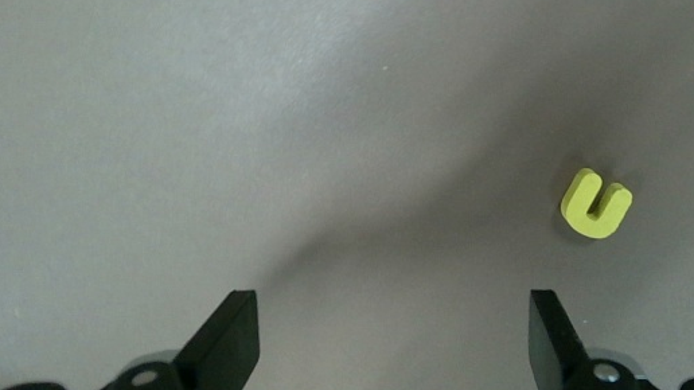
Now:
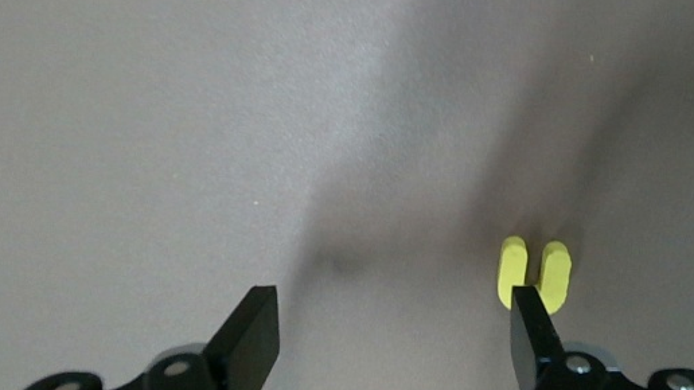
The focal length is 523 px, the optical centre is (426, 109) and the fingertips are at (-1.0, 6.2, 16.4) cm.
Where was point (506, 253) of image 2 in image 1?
[584, 179]
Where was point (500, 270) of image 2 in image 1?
[575, 191]
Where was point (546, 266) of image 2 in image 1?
[611, 200]
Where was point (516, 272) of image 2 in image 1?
[588, 195]
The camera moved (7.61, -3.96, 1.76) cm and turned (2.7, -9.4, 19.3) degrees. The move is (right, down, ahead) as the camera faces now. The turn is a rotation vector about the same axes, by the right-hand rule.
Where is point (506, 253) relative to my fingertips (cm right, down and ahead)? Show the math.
In image 1: (584, 179)
Lens distortion: small
Without the rotation = (584, 179) rotated by (-2.7, 9.4, -19.3) degrees = (703, 134)
Shift in x = 703 - 506 = 197 px
Pixels from centre = 703 - 426 = 277 px
Depth = (focal length · move right - pixels from centre · move ahead) / shift = (523 · 7.61 - 277 · 1.76) / 197 = (3980.03 - 487.52) / 197 = 3492.51 / 197 = 17.7 cm
Right of the camera = (x - centre x) · depth / focal length = (506 - 426) · 17.7 / 523 = 2.7 cm
Down from the camera = (y - centre y) · depth / focal length = (253 - 109) · 17.7 / 523 = 4.9 cm
From the fingertips = (right, down, depth) - fingertips = (2.7, 4.9, 17.7) - (-1.0, 6.2, 16.4) = (3.7, -1.3, 1.3) cm
Between the fingers? maybe
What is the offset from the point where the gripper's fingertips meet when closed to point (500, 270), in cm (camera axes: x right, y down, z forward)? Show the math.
In image 1: (575, 191)
Lens distortion: small
Without the rotation = (575, 191) rotated by (-2.7, 9.4, -19.3) degrees = (698, 149)
Shift in x = 698 - 500 = 198 px
Pixels from centre = 698 - 426 = 272 px
Depth = (focal length · move right - pixels from centre · move ahead) / shift = (523 · 7.61 - 272 · 1.76) / 198 = (3980.03 - 478.72) / 198 = 3501.31 / 198 = 17.7 cm
Right of the camera = (x - centre x) · depth / focal length = (500 - 426) · 17.7 / 523 = 2.5 cm
Down from the camera = (y - centre y) · depth / focal length = (270 - 109) · 17.7 / 523 = 5.4 cm
From the fingertips = (right, down, depth) - fingertips = (2.5, 5.4, 17.7) - (-1.0, 6.2, 16.4) = (3.5, -0.8, 1.3) cm
Between the fingers? maybe
